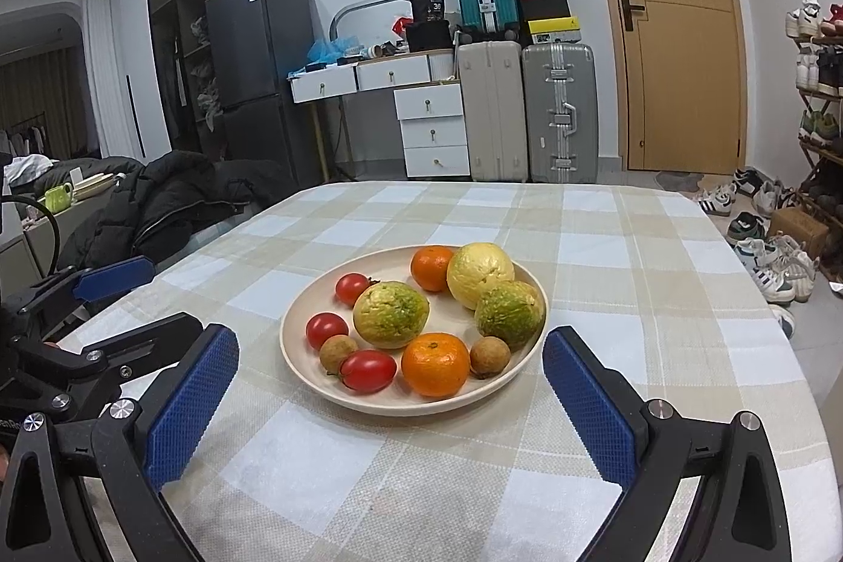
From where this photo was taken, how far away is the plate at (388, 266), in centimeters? ~37.7 cm
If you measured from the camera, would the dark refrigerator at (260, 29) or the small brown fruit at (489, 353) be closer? the small brown fruit
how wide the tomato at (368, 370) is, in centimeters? ~3.6 cm
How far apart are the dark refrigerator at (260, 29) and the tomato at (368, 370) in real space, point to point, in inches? ~116.6 in
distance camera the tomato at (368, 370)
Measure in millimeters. ~223 mm
